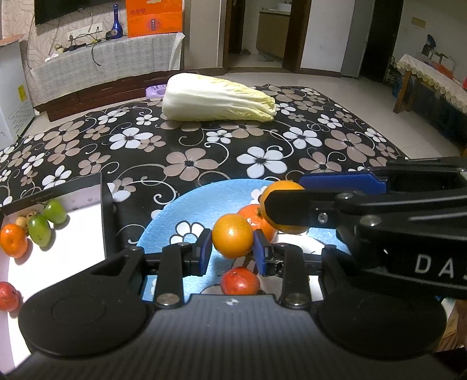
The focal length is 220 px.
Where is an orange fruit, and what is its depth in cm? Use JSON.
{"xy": [232, 234], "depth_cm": 14.9}
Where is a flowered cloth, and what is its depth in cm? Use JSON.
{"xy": [151, 158], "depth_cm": 29.7}
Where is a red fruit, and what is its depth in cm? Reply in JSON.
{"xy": [239, 281], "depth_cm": 15.1}
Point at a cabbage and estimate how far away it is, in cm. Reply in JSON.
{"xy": [193, 96], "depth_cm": 32.5}
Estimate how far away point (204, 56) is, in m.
1.830
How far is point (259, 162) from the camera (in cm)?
30.6
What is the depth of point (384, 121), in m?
1.709
